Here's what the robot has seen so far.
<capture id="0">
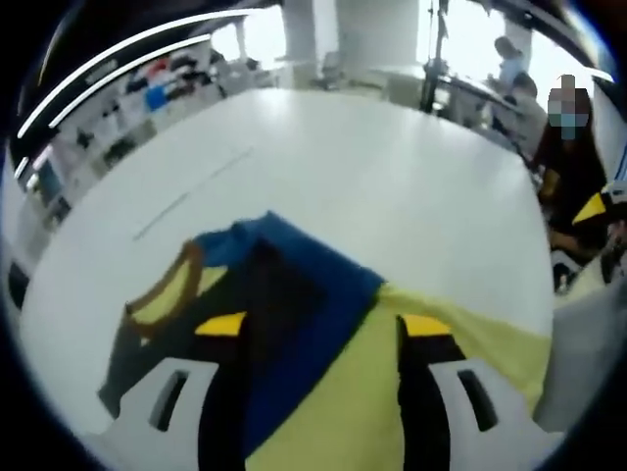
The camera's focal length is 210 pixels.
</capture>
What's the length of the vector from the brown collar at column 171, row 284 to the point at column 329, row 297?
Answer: 17.3 centimetres
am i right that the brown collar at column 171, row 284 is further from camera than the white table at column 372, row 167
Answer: Nope
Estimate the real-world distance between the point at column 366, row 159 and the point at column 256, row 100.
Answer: 58.8 centimetres
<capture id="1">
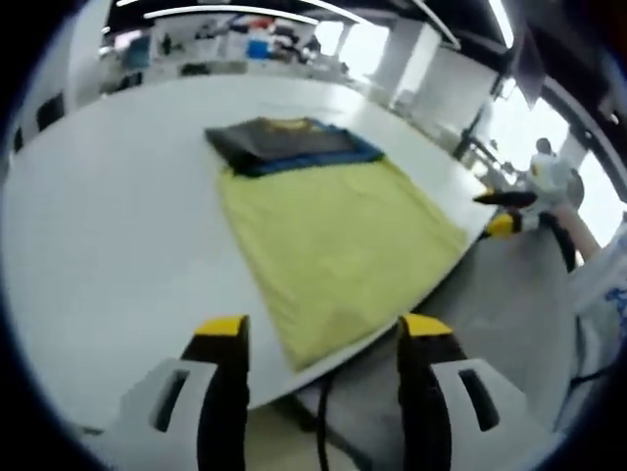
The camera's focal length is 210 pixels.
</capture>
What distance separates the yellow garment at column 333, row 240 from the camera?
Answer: 23.2 centimetres
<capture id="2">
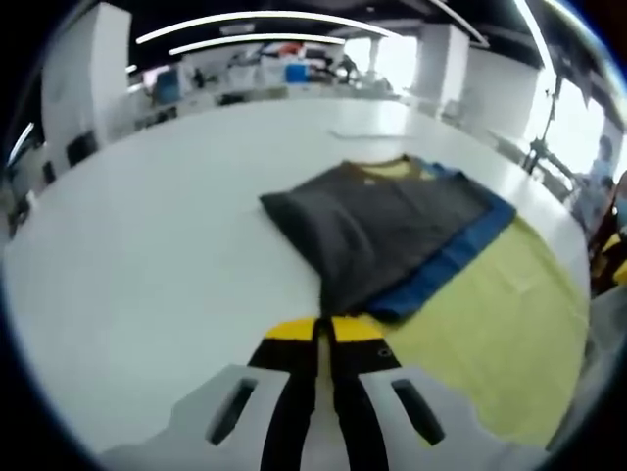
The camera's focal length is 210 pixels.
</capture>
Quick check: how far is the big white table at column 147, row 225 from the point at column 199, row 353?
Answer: 16.8 centimetres
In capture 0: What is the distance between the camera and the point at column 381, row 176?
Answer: 29.1 centimetres
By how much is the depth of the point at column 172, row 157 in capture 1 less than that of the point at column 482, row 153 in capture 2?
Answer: 24.3 centimetres
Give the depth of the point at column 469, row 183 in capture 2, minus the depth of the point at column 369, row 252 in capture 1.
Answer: 4.0 centimetres
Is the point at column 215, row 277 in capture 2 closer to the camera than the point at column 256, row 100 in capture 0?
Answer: Yep
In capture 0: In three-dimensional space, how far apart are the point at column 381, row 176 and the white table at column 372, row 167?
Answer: 2.5 centimetres
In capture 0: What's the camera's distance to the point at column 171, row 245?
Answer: 22.3 centimetres
